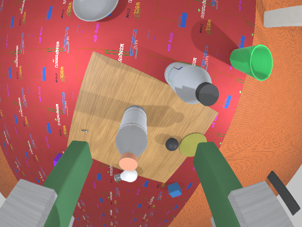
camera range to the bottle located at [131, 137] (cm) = 24
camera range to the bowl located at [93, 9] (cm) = 26
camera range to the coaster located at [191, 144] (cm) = 43
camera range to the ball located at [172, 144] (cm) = 39
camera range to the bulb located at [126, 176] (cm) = 42
